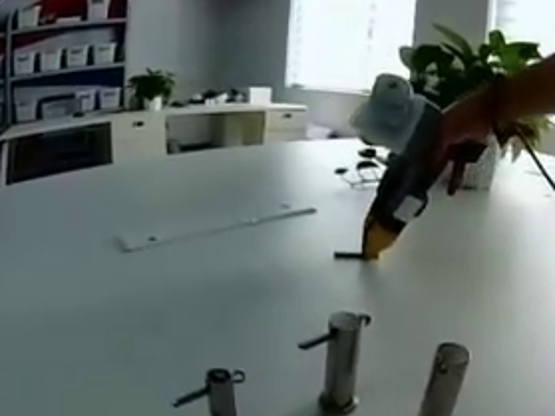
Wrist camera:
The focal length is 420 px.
Input: Pixel 215,345: more than 30in from the lens or not?
Output: no
Input: Give me the range from the camera to pixel 299,277.
Output: approx. 16.8in
Input: Is pixel 12,309 nearer the camera than pixel 357,88, or is it the reverse?
Output: pixel 12,309
Input: Say how far pixel 215,345 is from pixel 0,239.
Output: approx. 17.1in
Input: Let me know the depth of pixel 0,239.
Output: approx. 21.0in
Input: Could you estimate how far pixel 211,70 is from the camera?
Output: approx. 222.8in
